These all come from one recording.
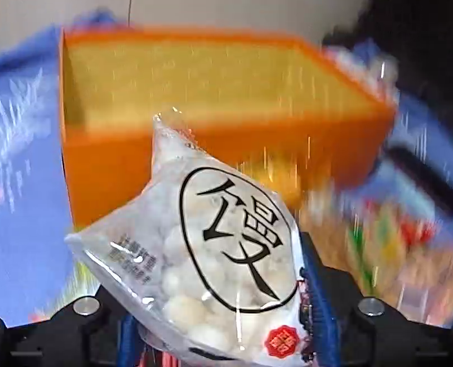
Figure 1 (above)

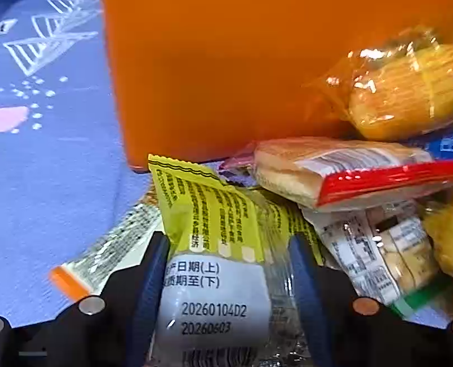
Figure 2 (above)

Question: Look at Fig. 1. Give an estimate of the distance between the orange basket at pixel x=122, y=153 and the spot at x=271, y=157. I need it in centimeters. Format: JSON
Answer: {"answer_cm": 12.5}

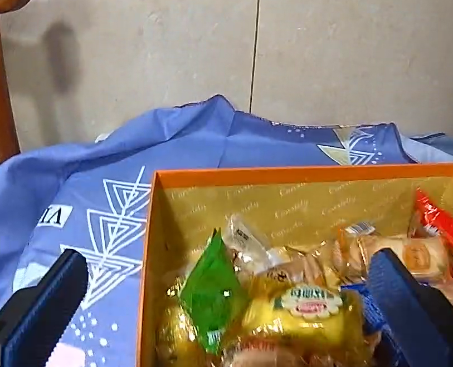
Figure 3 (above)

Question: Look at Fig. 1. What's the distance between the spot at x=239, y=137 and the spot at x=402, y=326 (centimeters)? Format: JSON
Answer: {"answer_cm": 21.0}

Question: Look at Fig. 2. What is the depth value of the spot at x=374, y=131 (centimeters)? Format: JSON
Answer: {"answer_cm": 15.8}

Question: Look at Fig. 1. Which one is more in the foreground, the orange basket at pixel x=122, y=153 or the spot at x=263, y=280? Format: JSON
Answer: {"answer": "spot at x=263, y=280"}

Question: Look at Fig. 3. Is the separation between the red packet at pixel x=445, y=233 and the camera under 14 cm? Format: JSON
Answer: {"answer": false}

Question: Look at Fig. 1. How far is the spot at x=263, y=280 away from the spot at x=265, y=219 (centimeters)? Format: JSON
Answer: {"answer_cm": 2.0}

